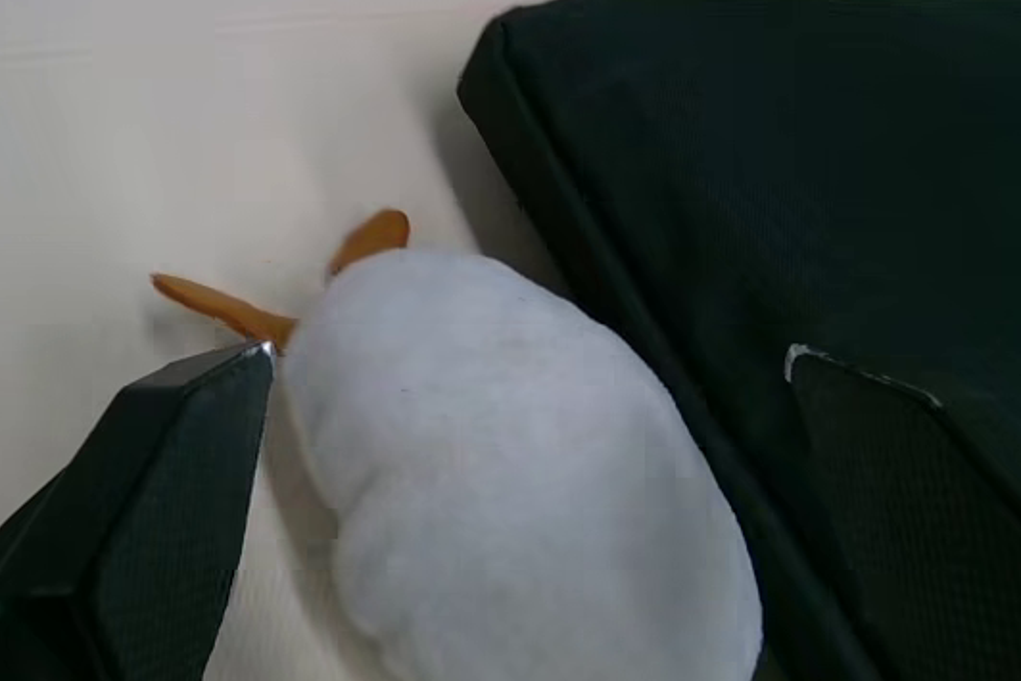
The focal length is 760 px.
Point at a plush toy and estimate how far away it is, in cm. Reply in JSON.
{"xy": [517, 484], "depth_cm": 11.0}
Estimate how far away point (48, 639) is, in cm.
5.7
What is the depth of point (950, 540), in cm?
6.9
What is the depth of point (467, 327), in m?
0.128
